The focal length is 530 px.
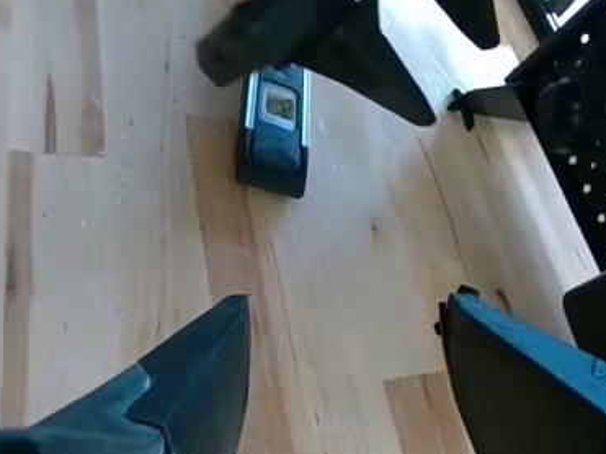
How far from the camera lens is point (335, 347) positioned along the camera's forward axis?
274 mm

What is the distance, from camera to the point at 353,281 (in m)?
0.30

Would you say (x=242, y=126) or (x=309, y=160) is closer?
(x=242, y=126)

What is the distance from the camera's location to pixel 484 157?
0.41 meters

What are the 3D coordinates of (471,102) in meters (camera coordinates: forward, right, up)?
(0.428, 0.136, 0.101)

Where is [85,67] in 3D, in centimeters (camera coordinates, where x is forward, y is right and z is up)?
(28.1, -11.6, 8.5)

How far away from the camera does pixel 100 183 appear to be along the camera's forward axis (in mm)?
254

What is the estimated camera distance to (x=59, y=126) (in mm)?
258

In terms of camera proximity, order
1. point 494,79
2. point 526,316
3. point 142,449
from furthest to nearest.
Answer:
point 494,79, point 526,316, point 142,449

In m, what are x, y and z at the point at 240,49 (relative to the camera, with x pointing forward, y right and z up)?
(0.187, -0.022, 0.063)

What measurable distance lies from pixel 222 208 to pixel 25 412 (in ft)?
0.43

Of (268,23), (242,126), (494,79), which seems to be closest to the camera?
(268,23)

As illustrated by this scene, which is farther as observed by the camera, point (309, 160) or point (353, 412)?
point (309, 160)

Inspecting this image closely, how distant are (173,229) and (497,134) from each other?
0.30m

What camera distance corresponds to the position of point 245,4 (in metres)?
0.20

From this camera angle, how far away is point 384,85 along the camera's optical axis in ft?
0.78

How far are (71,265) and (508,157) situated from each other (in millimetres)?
343

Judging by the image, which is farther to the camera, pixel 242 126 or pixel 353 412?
pixel 242 126

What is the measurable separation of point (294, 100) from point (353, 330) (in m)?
0.14

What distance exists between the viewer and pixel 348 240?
31.1cm

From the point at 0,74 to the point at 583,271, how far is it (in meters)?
0.41

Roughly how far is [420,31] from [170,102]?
0.843 feet

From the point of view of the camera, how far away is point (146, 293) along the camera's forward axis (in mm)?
240
